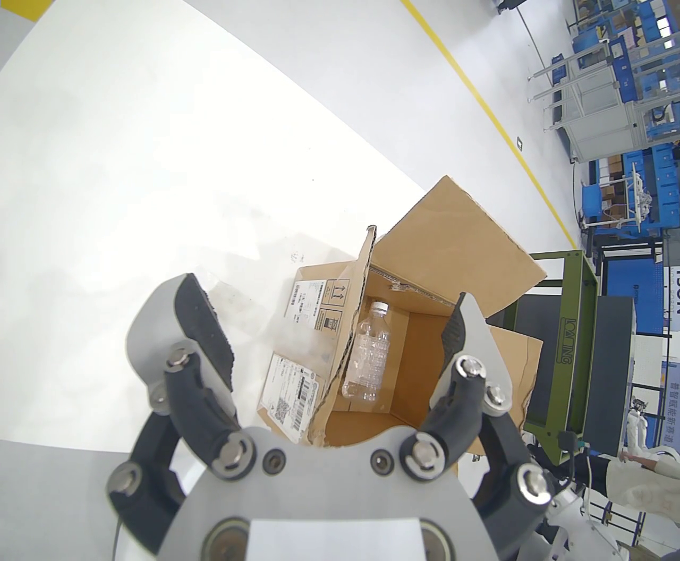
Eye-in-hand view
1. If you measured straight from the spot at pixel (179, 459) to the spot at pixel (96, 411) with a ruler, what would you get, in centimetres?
The distance is about 12.3 centimetres.
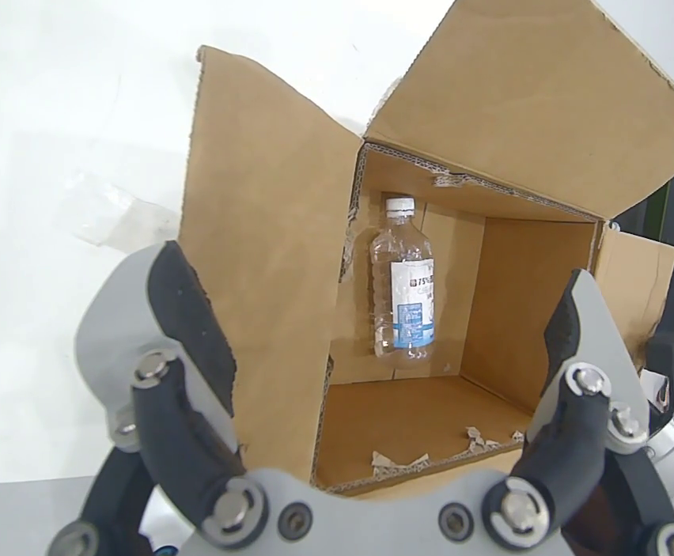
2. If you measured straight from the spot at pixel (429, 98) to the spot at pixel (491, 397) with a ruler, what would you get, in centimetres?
The distance is about 37.7 centimetres.
